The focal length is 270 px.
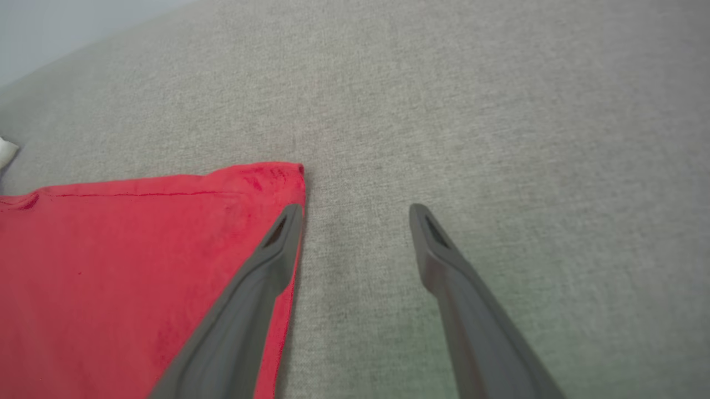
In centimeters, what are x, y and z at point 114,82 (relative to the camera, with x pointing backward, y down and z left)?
(-23.3, -10.3, 21.7)

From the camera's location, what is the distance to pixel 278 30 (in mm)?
204

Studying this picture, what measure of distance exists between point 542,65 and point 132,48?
1.166 feet

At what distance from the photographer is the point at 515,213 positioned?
0.381ft

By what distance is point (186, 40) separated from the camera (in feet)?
0.773

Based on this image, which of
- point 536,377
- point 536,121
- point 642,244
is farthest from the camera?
point 536,121

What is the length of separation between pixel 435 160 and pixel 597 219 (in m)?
0.071

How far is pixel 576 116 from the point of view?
0.127 meters

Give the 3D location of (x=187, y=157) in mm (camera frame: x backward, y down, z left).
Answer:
(-166, -25, 104)

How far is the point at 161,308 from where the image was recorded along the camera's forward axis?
131 millimetres

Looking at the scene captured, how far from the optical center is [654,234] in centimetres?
10.3

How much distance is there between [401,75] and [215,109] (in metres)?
0.124

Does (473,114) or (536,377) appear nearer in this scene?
(536,377)

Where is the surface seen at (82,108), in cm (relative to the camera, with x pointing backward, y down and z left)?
(-22.5, -7.7, 23.9)

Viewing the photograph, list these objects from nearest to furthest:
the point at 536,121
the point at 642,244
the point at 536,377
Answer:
the point at 536,377
the point at 642,244
the point at 536,121

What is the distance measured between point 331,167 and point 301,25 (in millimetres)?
130

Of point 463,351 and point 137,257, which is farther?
point 137,257

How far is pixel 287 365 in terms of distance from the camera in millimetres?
113

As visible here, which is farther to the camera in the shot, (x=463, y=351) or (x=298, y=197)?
(x=298, y=197)

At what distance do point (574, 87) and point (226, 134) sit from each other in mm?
196

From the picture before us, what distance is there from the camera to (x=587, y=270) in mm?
103

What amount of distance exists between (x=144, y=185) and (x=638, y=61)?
288mm

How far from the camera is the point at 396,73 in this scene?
159 millimetres
